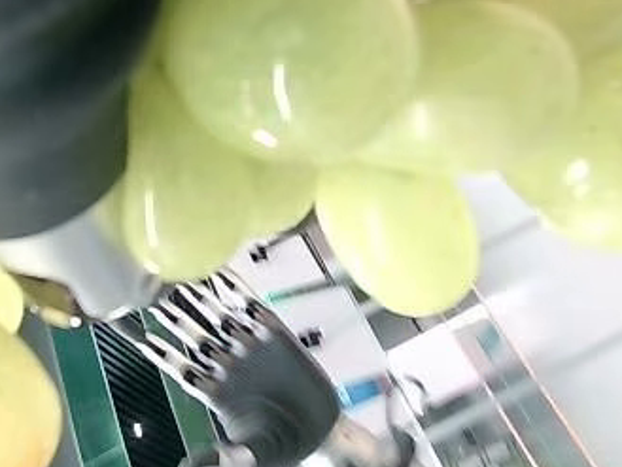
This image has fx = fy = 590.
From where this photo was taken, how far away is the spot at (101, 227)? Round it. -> Approximately 7 cm.
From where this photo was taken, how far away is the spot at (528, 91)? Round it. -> Approximately 8 cm.
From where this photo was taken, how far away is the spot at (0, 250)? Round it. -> Approximately 7 cm.
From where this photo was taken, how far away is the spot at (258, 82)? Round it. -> Approximately 6 cm.
